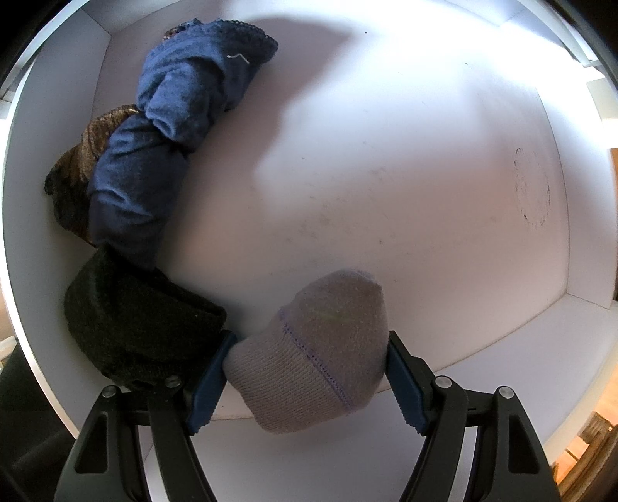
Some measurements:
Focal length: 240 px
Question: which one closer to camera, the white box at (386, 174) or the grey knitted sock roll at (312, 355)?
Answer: I'd say the grey knitted sock roll.

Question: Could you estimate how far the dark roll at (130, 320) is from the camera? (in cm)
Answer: Approximately 9.4 centimeters.

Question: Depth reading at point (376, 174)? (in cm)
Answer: Roughly 12.7 centimeters.

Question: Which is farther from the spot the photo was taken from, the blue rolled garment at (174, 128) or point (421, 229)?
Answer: It's point (421, 229).

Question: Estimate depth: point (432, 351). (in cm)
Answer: 15.0 centimeters, roughly.

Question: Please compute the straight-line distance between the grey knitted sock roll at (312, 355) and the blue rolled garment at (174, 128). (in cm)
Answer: Roughly 11.4 centimeters.

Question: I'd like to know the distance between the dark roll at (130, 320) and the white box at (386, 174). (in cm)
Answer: They're about 16.1 centimeters apart.

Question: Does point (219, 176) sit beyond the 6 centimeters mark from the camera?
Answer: Yes.

